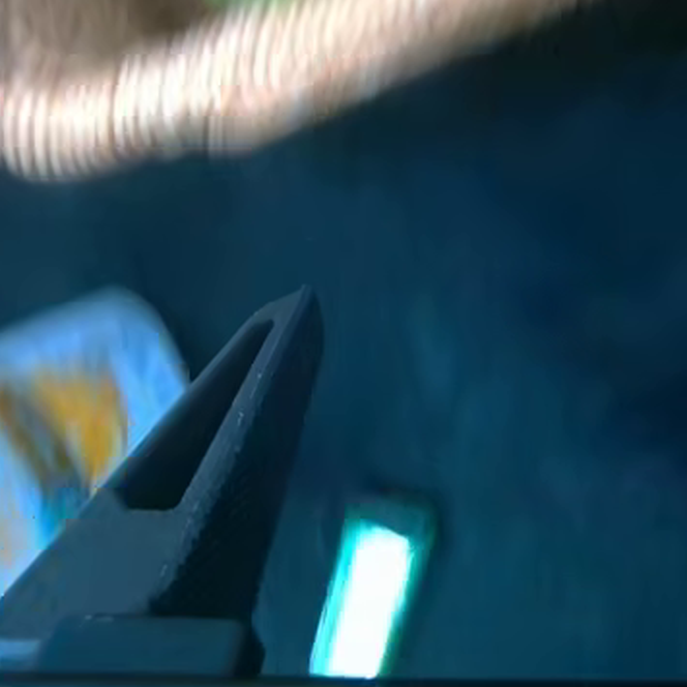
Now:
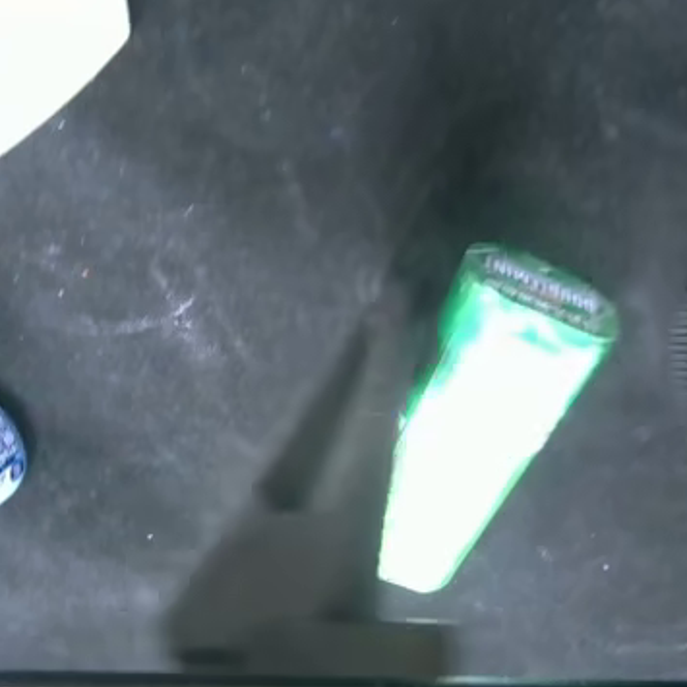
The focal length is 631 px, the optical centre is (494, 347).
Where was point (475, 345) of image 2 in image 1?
[355, 551]
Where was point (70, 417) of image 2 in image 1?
hidden
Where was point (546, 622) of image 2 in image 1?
out of view
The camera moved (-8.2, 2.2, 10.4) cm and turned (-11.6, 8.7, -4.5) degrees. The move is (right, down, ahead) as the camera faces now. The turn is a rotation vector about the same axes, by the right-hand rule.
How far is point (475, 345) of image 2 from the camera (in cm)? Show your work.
In image 1: (355, 551)
Lens distortion: small
With the camera's turn undone = (355, 551) rotated by (11.6, -8.7, 4.5) degrees = (247, 408)
Shift in x = 247 − 475 = -228 px
Pixels from centre = 247 − 494 = -247 px
Depth = (focal length × move right − pixels from centre × move ahead) / shift = (631 × (-8.2) − (-247) × 10.4) / (-228) = (-5174.2 − (-2568.8)) / (-228) = -2605.4 / (-228) = 11.4 cm
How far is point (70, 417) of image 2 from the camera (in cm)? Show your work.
In image 1: hidden, so can't triangulate
Depth by eye ≈ 14.4 cm
